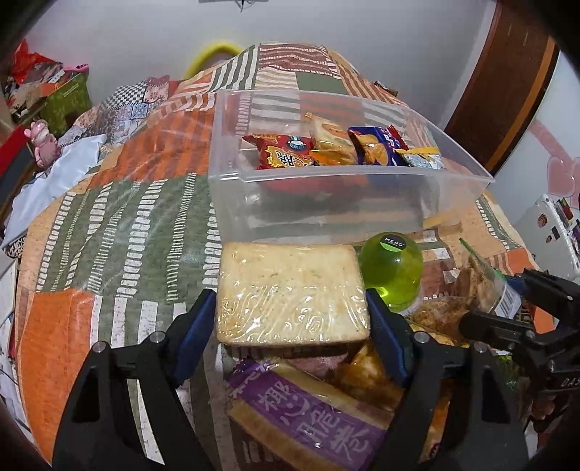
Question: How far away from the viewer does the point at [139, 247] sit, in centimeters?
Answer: 14.7 centimeters from the camera.

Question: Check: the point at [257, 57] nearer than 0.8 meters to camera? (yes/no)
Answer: Yes

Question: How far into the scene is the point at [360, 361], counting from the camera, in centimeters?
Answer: Depth: 8.7 centimeters.

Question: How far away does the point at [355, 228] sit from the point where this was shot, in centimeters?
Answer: Maybe 15.8 centimeters.

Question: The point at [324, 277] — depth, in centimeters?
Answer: The depth is 11.1 centimeters.

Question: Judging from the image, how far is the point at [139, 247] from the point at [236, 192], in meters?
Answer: That's roughly 0.111 meters.

